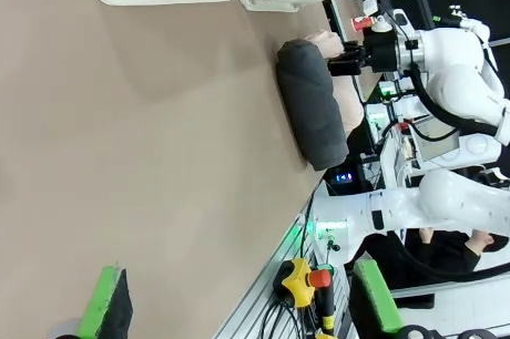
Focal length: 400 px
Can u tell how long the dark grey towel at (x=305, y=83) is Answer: 20.9 cm
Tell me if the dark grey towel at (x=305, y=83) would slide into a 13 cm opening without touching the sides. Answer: yes
